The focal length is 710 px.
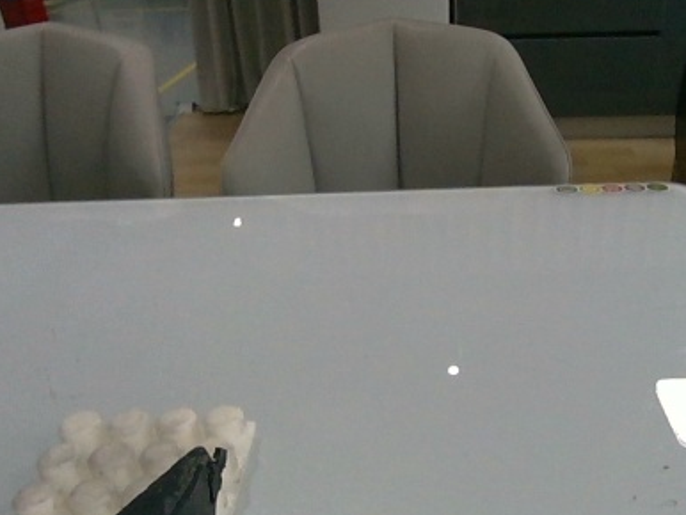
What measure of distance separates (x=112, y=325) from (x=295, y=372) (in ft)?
0.63

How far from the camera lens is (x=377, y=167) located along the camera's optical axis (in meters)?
1.03

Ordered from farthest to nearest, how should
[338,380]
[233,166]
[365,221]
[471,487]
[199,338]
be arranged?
[233,166], [365,221], [199,338], [338,380], [471,487]

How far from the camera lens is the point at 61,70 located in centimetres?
106.1

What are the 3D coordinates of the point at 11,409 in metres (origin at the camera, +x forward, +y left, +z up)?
(0.547, 0.245, -0.114)

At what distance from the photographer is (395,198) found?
2.852ft

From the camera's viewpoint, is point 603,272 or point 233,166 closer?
point 603,272

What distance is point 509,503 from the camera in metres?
0.43

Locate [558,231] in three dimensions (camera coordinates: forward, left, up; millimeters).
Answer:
(768, -240, 29)

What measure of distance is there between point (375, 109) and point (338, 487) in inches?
26.53

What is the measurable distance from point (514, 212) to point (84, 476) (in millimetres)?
544

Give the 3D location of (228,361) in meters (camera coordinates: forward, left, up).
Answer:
(0.592, 0.093, -0.086)

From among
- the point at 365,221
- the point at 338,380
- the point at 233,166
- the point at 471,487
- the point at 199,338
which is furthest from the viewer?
the point at 233,166

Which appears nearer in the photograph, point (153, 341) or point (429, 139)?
point (153, 341)

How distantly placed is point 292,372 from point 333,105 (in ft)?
1.77

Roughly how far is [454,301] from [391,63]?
0.48m

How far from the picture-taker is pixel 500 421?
1.627 ft

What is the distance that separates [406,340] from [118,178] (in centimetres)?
57.1

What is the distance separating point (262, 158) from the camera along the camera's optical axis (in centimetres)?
95.2

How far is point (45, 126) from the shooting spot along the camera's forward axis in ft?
3.56

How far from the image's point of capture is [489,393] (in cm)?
52.7

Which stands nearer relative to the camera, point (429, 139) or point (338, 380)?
point (338, 380)

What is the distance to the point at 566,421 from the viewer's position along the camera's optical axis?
1.605 feet
